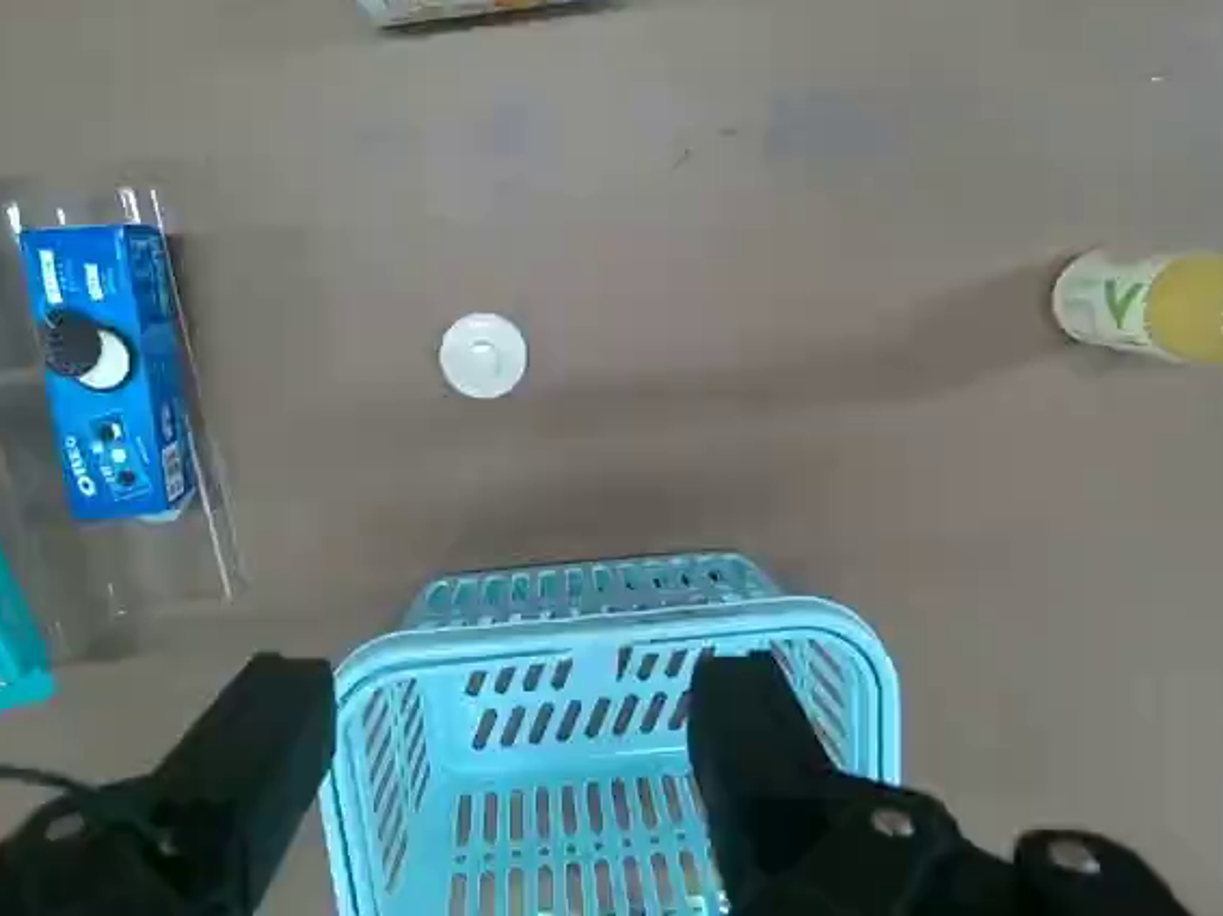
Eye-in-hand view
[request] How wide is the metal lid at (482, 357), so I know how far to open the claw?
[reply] I'd put it at 0.063 meters.
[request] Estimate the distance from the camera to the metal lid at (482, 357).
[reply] Depth: 0.585 meters.
